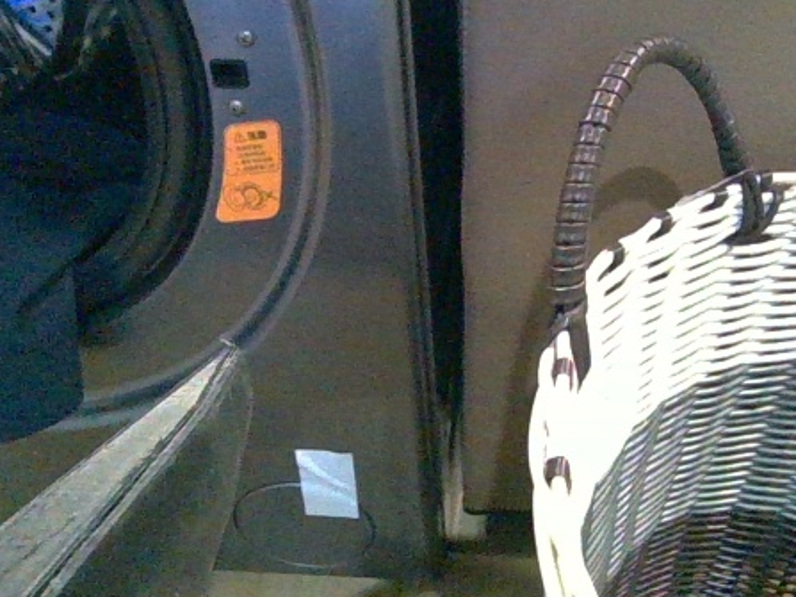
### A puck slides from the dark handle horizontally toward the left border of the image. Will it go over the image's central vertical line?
yes

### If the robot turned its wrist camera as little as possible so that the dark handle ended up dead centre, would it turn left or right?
right

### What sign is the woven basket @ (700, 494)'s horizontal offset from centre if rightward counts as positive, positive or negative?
positive

